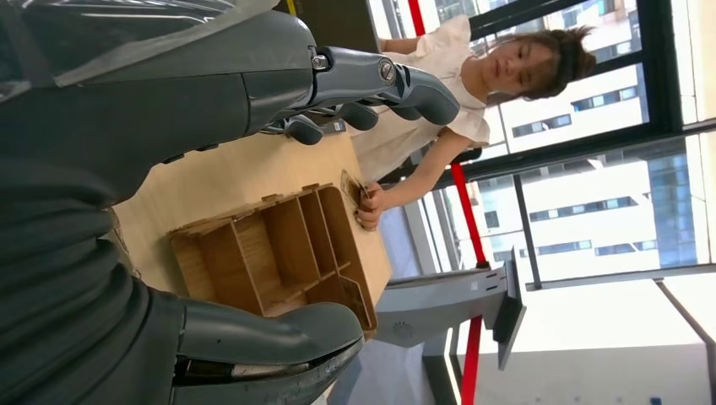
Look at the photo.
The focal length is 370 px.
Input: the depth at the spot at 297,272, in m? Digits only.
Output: 0.368
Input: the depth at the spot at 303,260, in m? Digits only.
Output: 0.362
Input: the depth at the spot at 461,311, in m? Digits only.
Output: 1.165
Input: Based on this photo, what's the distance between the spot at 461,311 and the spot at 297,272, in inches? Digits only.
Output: 36.5
